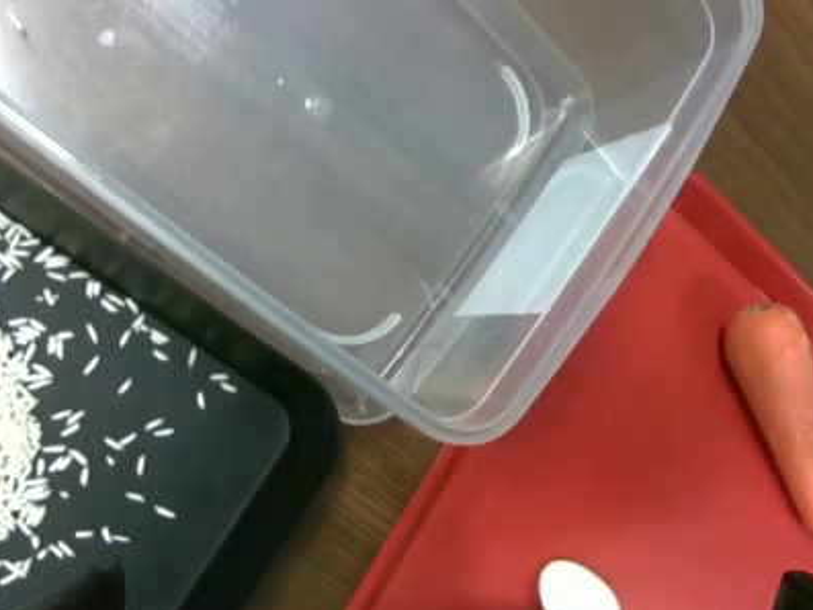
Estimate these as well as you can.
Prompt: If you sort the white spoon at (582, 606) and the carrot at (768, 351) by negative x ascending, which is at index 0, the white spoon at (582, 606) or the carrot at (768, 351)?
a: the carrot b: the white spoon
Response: a

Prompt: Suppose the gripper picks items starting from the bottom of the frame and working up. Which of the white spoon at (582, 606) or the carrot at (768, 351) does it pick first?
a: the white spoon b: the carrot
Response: a

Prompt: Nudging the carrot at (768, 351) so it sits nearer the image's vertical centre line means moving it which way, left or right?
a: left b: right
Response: a

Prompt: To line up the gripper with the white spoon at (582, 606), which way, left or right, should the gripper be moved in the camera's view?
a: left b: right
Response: b

